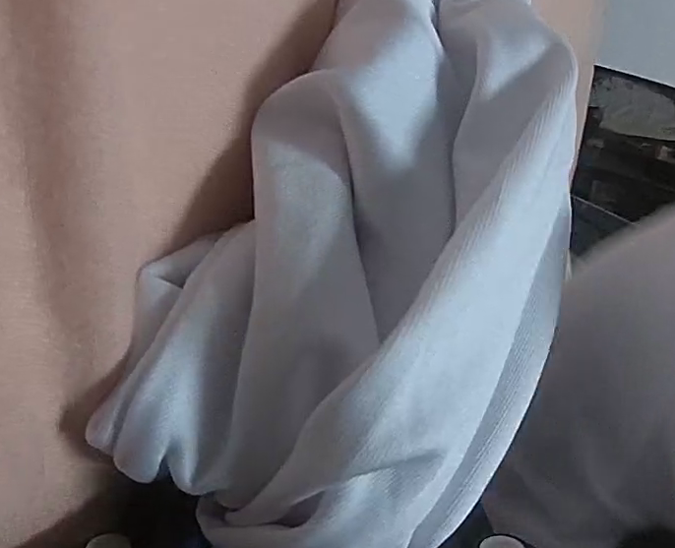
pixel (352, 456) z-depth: 8.0 cm
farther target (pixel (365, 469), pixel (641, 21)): Pixel (641, 21)
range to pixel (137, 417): 9.0 cm
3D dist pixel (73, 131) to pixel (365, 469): 6.4 cm
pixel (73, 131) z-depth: 8.2 cm
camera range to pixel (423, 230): 9.5 cm
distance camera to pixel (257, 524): 8.8 cm
